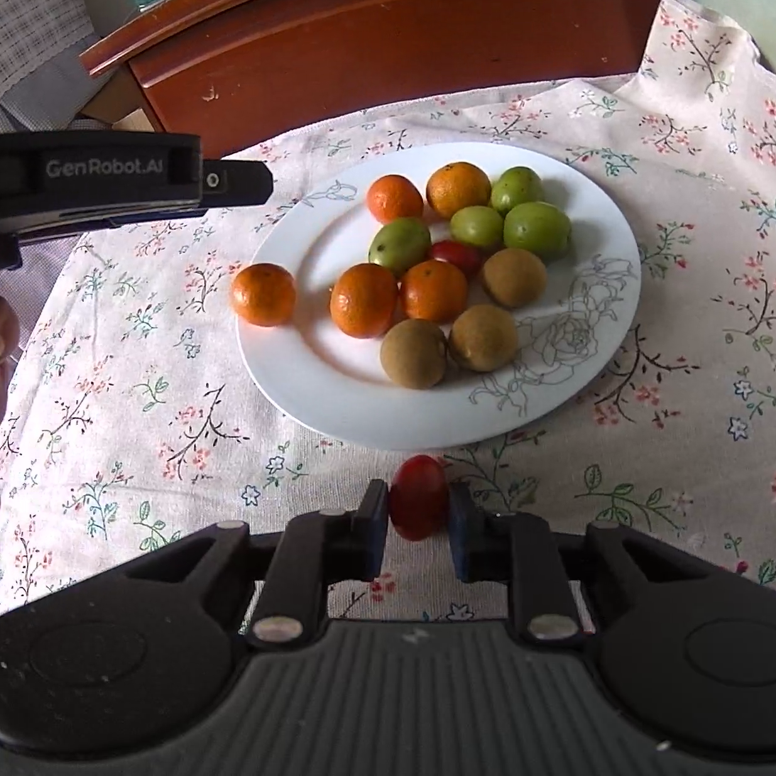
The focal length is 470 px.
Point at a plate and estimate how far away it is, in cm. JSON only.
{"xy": [320, 392], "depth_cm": 20.0}
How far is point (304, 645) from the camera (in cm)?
5.4
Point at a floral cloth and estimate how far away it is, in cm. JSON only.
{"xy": [735, 399], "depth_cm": 16.1}
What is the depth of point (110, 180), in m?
0.08
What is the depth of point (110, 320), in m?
0.29
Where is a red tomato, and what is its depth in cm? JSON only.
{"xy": [419, 497], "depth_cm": 13.7}
